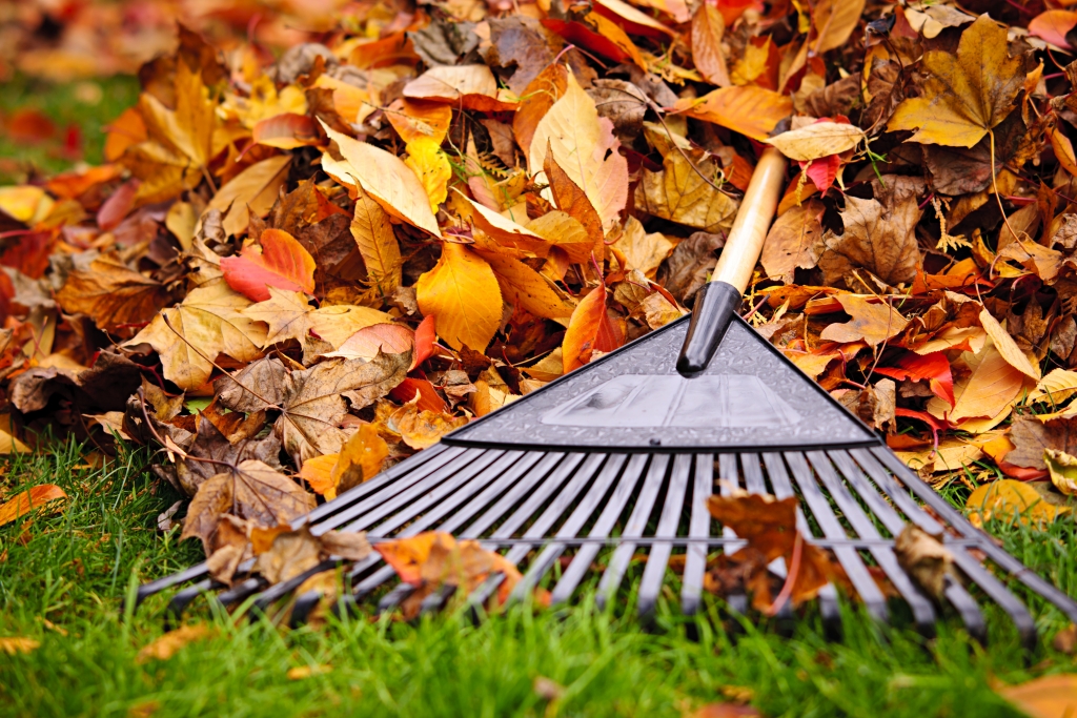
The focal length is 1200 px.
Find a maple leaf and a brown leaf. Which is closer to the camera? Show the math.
Maple leaf: at (312, 397), depth ≈ 84.7 cm
Brown leaf: at (113, 294), depth ≈ 100.5 cm
Depths: 84.7 < 100.5
Answer: maple leaf
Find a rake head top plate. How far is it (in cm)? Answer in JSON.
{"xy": [675, 402], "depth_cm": 78.9}
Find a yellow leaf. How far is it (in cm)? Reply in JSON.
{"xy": [583, 151], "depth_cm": 92.1}
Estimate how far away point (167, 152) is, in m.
1.127
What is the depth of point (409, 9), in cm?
115.1
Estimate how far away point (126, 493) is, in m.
0.859
